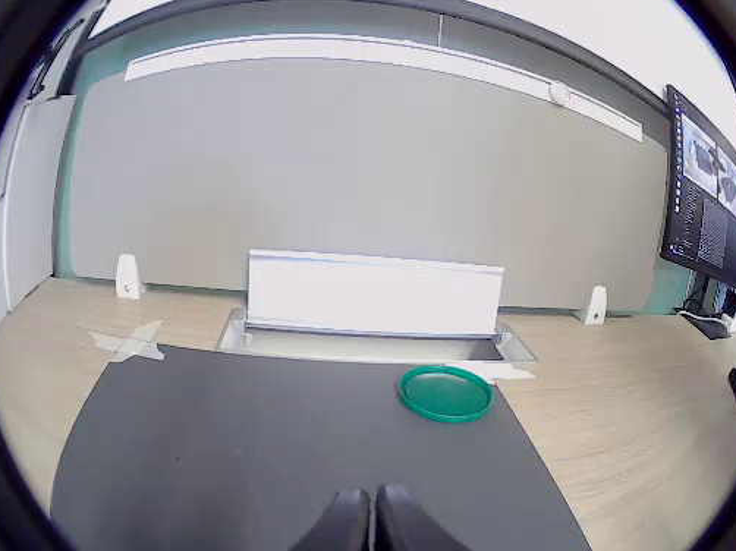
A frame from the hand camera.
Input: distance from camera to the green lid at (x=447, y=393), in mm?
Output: 362 millimetres
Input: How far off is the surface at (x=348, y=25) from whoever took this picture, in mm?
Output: 428 millimetres
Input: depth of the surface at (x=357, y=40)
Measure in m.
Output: 0.410 metres
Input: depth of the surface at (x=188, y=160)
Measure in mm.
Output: 444 millimetres
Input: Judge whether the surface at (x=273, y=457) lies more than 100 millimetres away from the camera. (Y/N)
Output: Y
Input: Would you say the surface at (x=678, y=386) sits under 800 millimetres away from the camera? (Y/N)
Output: Y
